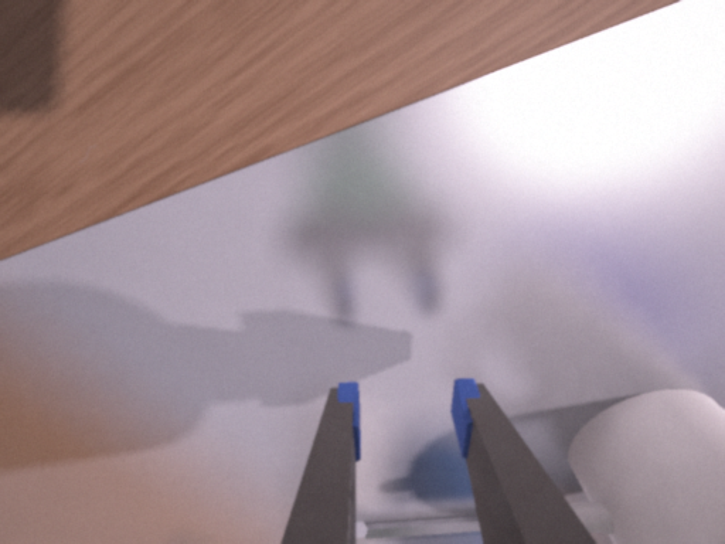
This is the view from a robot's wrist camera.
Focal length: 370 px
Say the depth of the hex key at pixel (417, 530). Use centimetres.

18.7 centimetres.

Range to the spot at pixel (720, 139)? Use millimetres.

101 millimetres.

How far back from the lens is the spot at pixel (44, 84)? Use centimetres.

8.7 centimetres.

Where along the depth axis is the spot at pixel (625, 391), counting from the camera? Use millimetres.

150 millimetres.

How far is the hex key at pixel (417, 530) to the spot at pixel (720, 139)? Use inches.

7.8 inches.

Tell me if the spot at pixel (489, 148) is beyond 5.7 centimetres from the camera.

Yes.

